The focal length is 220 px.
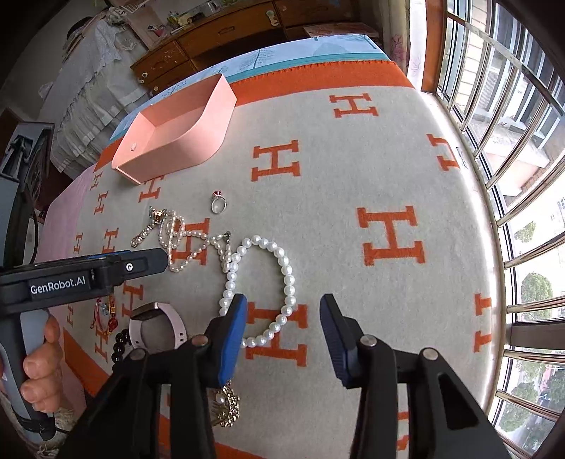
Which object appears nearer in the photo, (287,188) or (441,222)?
(441,222)

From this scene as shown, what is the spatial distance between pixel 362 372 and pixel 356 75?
0.30 metres

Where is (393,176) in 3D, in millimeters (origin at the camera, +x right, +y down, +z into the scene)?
(90, -55, 154)

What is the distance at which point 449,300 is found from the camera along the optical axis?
11.6cm

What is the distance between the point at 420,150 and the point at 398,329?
152 mm

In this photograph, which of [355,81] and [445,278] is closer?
[445,278]

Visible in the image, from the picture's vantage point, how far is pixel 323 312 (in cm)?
10.5

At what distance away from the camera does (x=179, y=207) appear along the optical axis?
210 millimetres

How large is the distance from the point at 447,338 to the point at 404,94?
250mm

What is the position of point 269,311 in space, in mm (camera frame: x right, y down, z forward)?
(-10, 50, 152)

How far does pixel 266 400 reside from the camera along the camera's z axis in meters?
0.13

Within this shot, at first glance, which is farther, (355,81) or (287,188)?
(355,81)

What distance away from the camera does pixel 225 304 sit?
0.16 metres

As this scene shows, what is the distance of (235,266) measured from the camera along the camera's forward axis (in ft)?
0.55

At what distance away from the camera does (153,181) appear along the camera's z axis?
243 millimetres

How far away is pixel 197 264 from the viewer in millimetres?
182

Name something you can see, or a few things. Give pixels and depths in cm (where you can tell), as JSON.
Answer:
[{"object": "wooden desk", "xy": [226, 38]}, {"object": "orange-patterned blanket", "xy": [353, 169], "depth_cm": 16.6}]

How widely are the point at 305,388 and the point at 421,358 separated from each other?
97 millimetres
